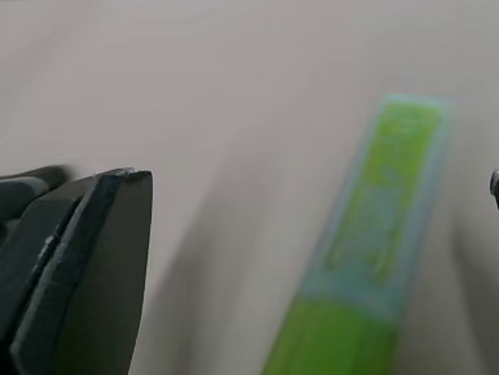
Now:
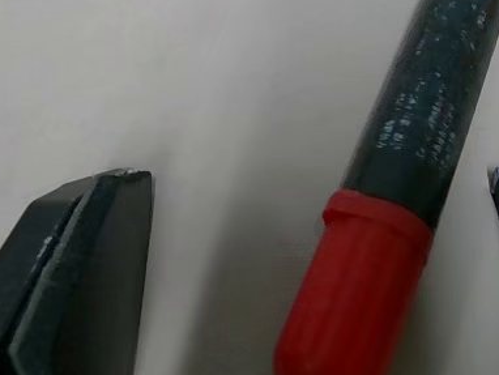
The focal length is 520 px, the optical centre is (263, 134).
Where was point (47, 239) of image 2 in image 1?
on the gripper
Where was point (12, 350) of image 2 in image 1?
on the gripper
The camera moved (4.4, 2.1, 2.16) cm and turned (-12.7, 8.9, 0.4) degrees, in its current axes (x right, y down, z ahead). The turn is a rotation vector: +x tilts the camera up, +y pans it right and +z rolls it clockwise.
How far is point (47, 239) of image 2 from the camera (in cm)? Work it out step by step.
Match in image 1: it moves with the camera, so can't triangulate
Estimated depth ≈ 6.5 cm
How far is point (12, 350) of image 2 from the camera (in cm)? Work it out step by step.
Match in image 1: it moves with the camera, so can't triangulate
Estimated depth ≈ 5.4 cm
